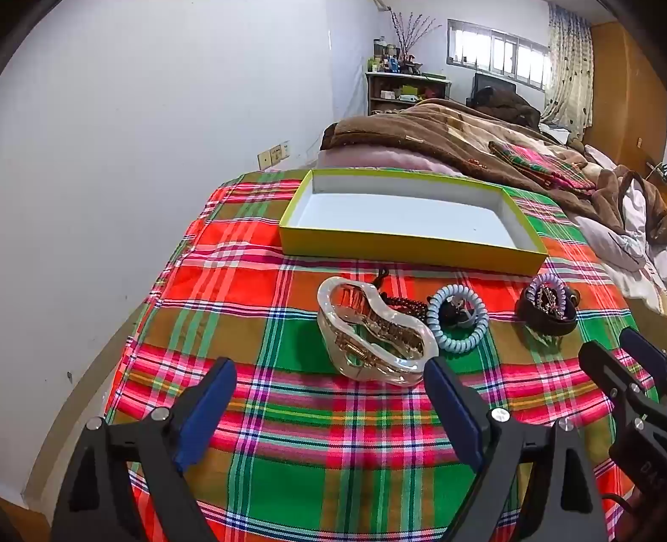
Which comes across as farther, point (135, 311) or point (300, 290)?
point (135, 311)

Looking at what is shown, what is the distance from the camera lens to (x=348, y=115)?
70.51 inches

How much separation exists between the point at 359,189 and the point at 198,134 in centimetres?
80.5

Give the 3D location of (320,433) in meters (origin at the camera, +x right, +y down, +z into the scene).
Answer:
(-0.008, 0.098, 0.136)

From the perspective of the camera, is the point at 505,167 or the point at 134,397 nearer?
the point at 134,397

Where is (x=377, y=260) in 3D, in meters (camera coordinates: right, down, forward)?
(0.042, -0.010, 0.246)

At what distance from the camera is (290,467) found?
4.65 inches

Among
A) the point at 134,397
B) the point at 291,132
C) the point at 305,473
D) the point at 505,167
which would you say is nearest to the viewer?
the point at 305,473

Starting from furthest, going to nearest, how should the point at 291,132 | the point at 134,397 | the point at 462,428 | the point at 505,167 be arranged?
the point at 291,132 → the point at 505,167 → the point at 134,397 → the point at 462,428

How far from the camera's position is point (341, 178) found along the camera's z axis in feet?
1.131

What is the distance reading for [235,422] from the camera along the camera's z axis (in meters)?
0.139

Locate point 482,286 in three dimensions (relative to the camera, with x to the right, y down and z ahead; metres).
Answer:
(0.141, 0.012, 0.219)

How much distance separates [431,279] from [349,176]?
0.190 meters

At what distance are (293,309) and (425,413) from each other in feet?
0.416

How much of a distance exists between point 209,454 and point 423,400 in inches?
5.64

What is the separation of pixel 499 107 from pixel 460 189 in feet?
7.154

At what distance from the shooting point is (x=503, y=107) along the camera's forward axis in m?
1.552

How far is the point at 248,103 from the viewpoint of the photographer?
944 millimetres

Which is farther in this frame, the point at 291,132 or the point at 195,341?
the point at 291,132

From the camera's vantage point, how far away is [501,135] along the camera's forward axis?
2.828ft

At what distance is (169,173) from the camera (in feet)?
2.438

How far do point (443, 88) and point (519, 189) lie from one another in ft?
6.521

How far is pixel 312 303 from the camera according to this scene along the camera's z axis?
21.2 centimetres
